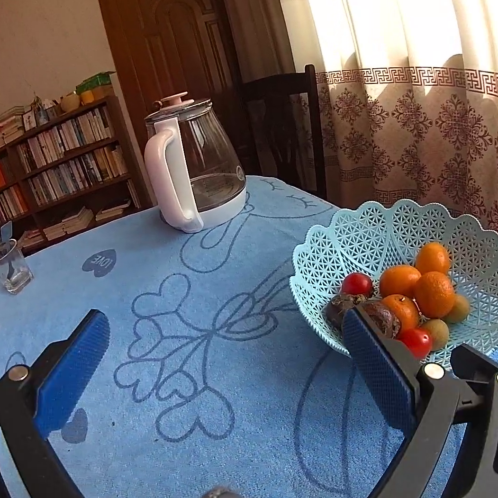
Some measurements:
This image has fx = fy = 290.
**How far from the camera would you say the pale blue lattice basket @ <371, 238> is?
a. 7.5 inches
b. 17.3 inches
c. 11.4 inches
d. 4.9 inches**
c. 11.4 inches

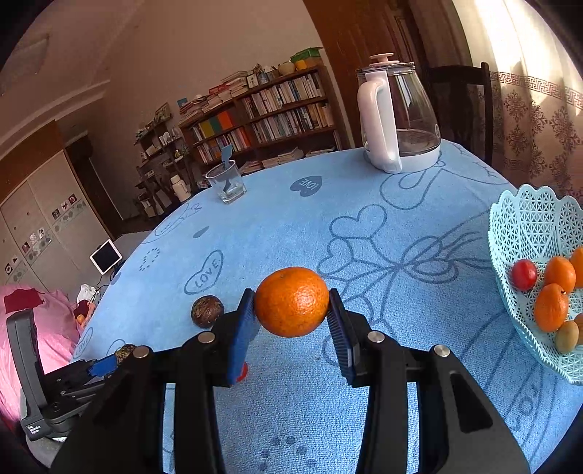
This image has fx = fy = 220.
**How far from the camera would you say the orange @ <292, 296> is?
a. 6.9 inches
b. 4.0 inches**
b. 4.0 inches

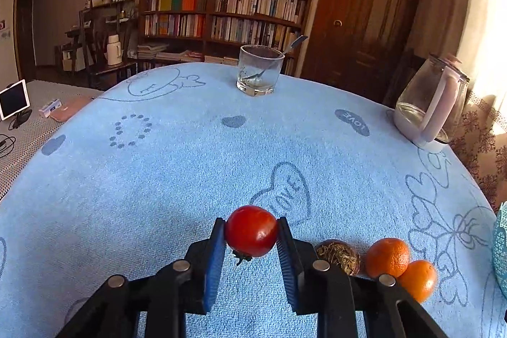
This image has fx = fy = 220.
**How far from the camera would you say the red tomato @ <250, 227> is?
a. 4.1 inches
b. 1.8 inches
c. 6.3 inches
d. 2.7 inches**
a. 4.1 inches

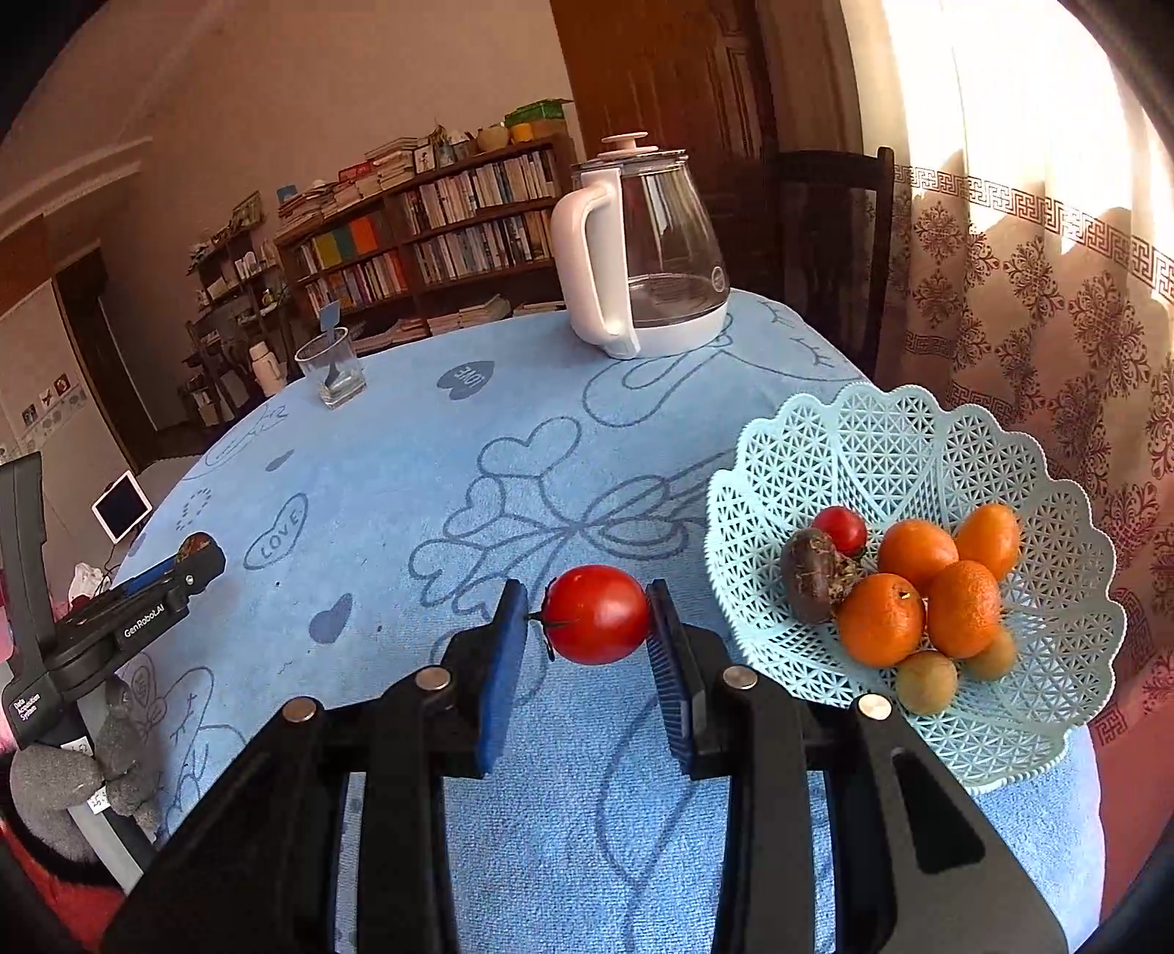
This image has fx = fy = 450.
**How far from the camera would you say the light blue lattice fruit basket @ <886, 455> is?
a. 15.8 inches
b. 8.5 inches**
b. 8.5 inches

